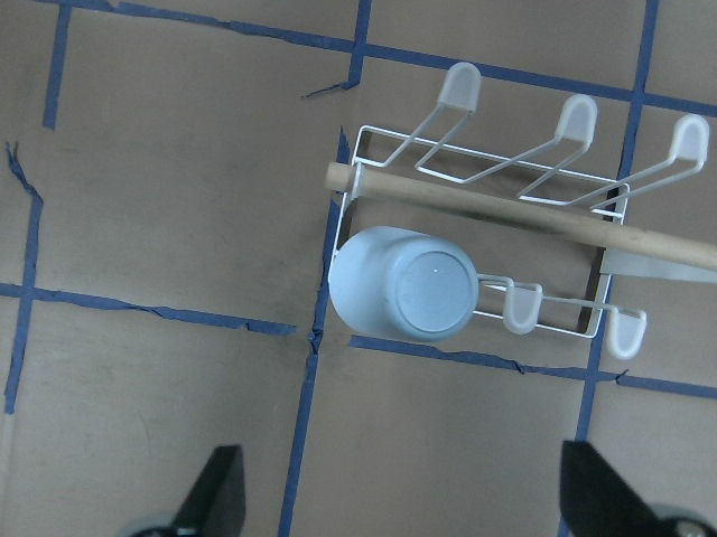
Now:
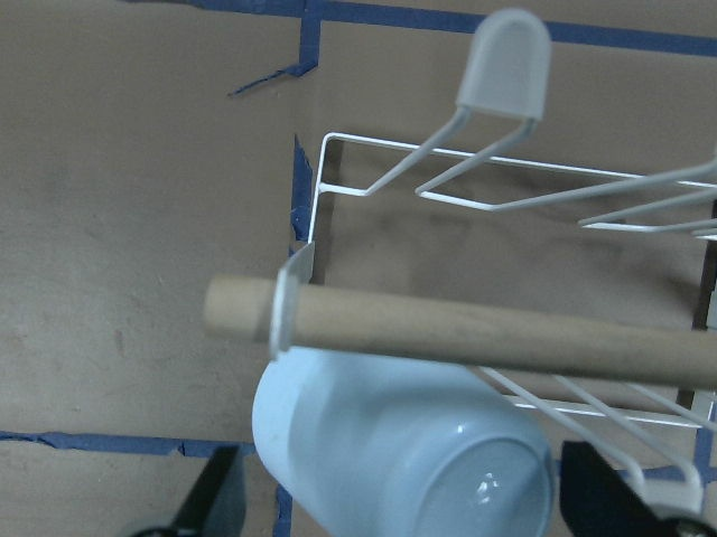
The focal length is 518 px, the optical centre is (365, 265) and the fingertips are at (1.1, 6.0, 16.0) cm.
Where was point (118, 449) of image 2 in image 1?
[204, 321]
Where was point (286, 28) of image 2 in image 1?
[341, 59]
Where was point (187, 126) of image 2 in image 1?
[273, 116]
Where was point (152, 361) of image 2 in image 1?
[235, 264]
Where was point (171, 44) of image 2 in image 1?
[269, 63]
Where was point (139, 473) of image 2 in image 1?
[216, 339]
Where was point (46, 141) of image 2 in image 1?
[182, 118]
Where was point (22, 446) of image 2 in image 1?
[141, 315]
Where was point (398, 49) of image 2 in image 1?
[410, 77]
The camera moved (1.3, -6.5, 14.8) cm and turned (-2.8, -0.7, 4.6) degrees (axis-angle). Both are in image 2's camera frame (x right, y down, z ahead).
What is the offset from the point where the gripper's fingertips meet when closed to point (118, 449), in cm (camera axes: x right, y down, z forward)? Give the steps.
In image 1: (204, 321)
Lens distortion: small
Corrected for the turn = (204, 321) rotated by (2.8, 0.7, -4.6) degrees = (216, 308)
Disparity in y = 308 - 449 = -141 px
Pixels from centre = 308 - 265 = 43 px
Depth = (focal length · move down - pixels from centre · move ahead) / disparity = (518 · (-6.5) - 43 · 14.8) / (-141) = (-3367 - 636.4) / (-141) = -4003.4 / (-141) = 28.4 cm
Right of the camera = (x - centre x) · depth / focal length = (118 - 365) · 28.4 / 518 = -13.5 cm
Down from the camera = (y - centre y) · depth / focal length = (449 - 265) · 28.4 / 518 = 10.1 cm
Offset = (right, down, depth) - fingertips = (-13.5, 10.1, 28.4) - (1.1, 6.0, 16.0) = (-14.6, 4.1, 12.4) cm
Is that point where the fingertips would close? no
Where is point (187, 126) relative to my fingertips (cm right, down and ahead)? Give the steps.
In image 1: (273, 116)
Lens distortion: small
Corrected for the turn = (273, 116) rotated by (2.8, 0.7, -4.6) degrees = (265, 96)
Disparity in x = 265 - 187 = 78 px
Pixels from centre = 265 - 365 = -100 px
Depth = (focal length · move right - pixels from centre · move ahead) / disparity = (518 · 1.3 - (-100) · 14.8) / 78 = (673.4 - (-1480)) / 78 = 2153.4 / 78 = 27.6 cm
Right of the camera = (x - centre x) · depth / focal length = (187 - 365) · 27.6 / 518 = -9.5 cm
Down from the camera = (y - centre y) · depth / focal length = (126 - 265) · 27.6 / 518 = -7.4 cm
Offset = (right, down, depth) - fingertips = (-9.5, -7.4, 27.6) - (1.1, 6.0, 16.0) = (-10.6, -13.4, 11.6) cm
Is that point where the fingertips would close? no
